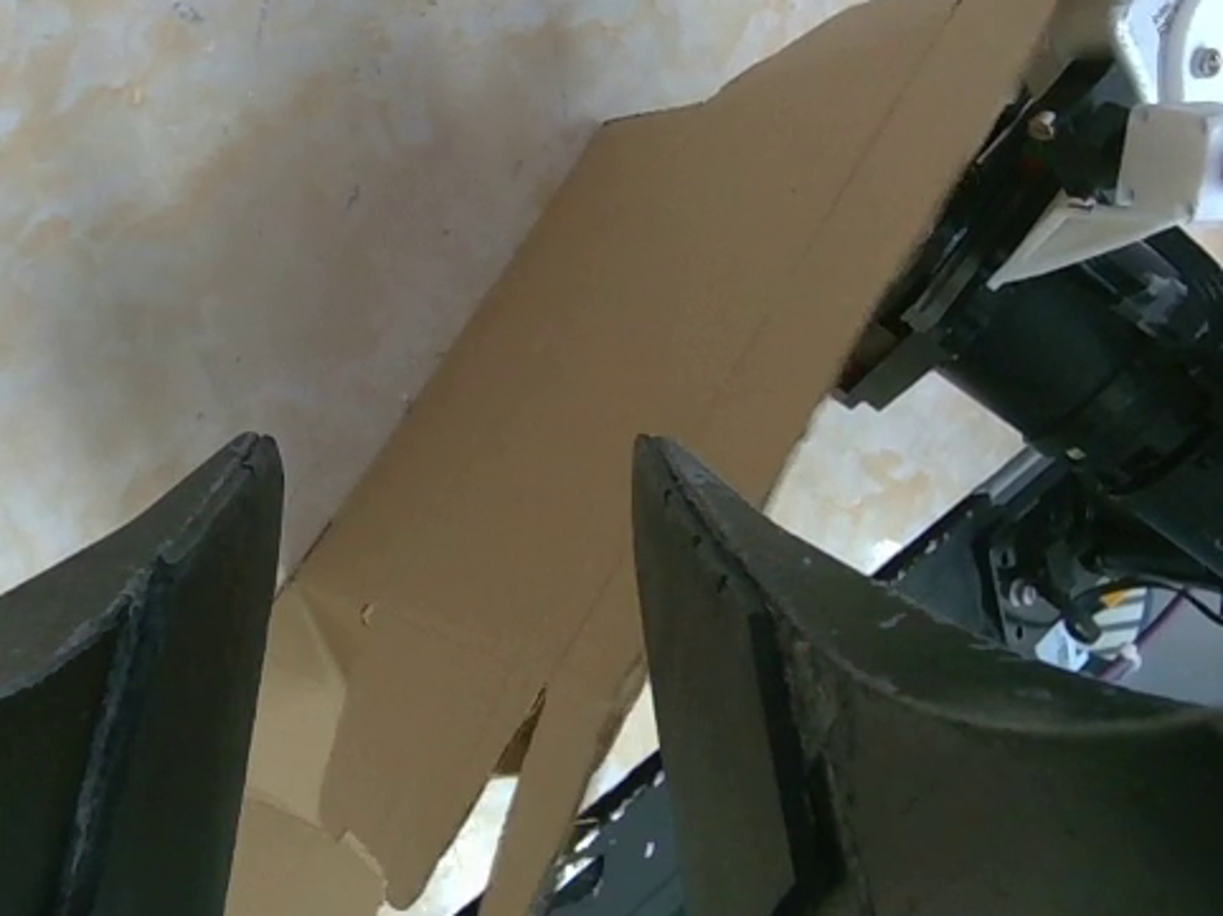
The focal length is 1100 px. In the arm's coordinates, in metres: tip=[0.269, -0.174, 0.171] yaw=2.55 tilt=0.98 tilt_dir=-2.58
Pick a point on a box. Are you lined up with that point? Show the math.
Box: at (732, 227)
Going straight down, the gripper lands at: (133, 394)
Offset right in the image: about 0.110 m
Offset up in the image: about 0.041 m
Image right, in the arm's axes = (cos(yaw), sin(yaw)) = (cos(2.55), sin(2.55)) = (-0.830, 0.558)
Image up, in the arm's axes = (-sin(yaw), cos(yaw)) = (-0.558, -0.830)
Move = offset right * image right + offset up * image up = 0.110 * (-0.830, 0.558) + 0.041 * (-0.558, -0.830) = (-0.114, 0.027) m
New position = tip + move = (0.269, -0.174) + (-0.114, 0.027) = (0.155, -0.147) m
Distance to move = sqrt((-0.114)^2 + 0.027^2) = 0.117 m
Lined up (within 0.02 m)? 0.117 >= 0.02, so no
